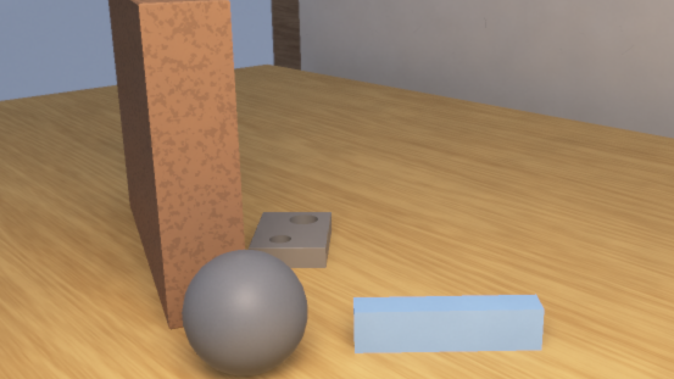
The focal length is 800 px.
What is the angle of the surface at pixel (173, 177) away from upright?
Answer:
0°
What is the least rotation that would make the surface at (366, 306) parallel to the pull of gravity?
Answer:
89°
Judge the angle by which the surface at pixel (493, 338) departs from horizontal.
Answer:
90°
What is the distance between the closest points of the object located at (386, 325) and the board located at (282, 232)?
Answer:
0.089 m
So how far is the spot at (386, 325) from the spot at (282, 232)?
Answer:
0.144 m
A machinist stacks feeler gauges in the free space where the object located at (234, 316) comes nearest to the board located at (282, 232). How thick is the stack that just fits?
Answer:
0.089 m
